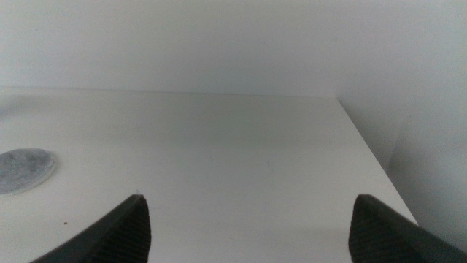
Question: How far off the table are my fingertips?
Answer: To bring its tips level with the table, the hand must descend 16.0 cm.

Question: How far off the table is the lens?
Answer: The camera is 24.5 cm above the table.

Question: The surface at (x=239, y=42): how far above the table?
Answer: Measured up from the table, the surface at (x=239, y=42) is at 10.1 cm.

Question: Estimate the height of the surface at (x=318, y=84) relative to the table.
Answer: The surface at (x=318, y=84) is 2.5 cm above the table.

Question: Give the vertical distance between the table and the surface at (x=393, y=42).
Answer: The surface at (x=393, y=42) is 11.0 cm above the table.

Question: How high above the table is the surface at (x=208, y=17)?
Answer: The surface at (x=208, y=17) is 14.3 cm above the table.

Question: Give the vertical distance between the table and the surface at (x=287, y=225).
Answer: The surface at (x=287, y=225) is 0.0 cm above the table.

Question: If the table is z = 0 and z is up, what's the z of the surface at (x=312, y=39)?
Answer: Measured up from the table, the surface at (x=312, y=39) is at 11.2 cm.

